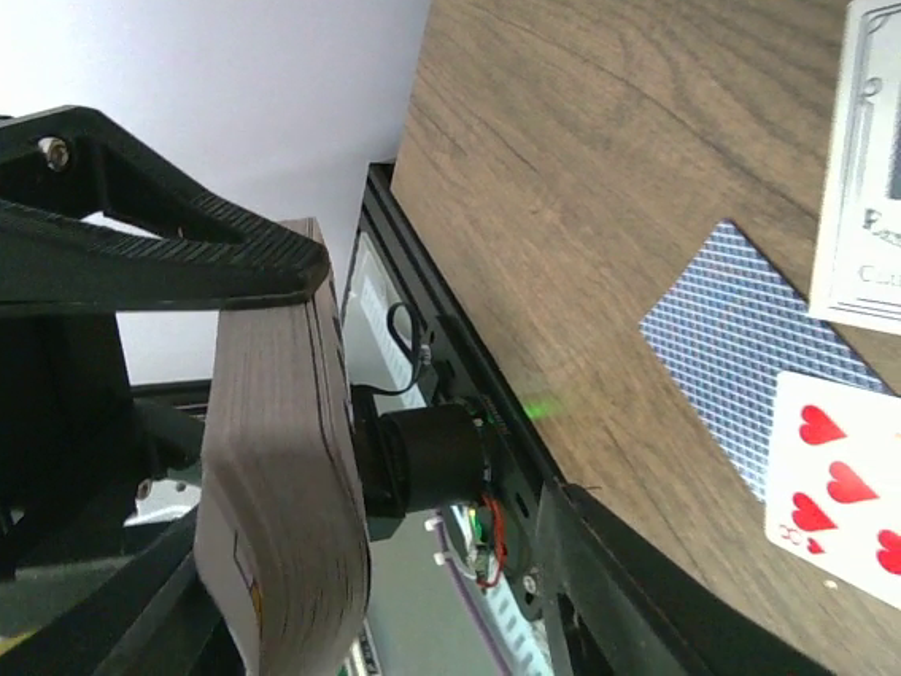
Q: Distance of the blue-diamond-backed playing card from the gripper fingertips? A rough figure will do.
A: It measures 18 cm.
